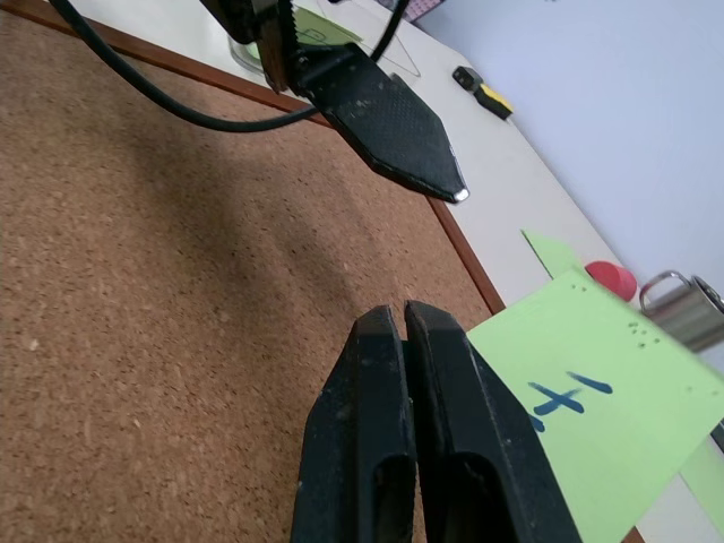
In camera coordinates, the surface at x=384, y=135 has a depth of 13.8 centimeters.
Of the surface at x=214, y=109 and the surface at x=31, y=517, the one sitting further away is the surface at x=214, y=109.
The distance between the lens and the surface at x=334, y=391 is 7.1 centimeters.
Comparing the surface at x=70, y=224 and the surface at x=58, y=104, the smaller distance from the camera belongs to the surface at x=70, y=224.
The camera is separated from the surface at x=67, y=201 by 15.8 centimeters.
The surface at x=67, y=201 and the surface at x=70, y=224 are 1.1 centimeters apart.
The surface at x=31, y=517 and the surface at x=214, y=109 sit about 20.9 centimeters from each other.
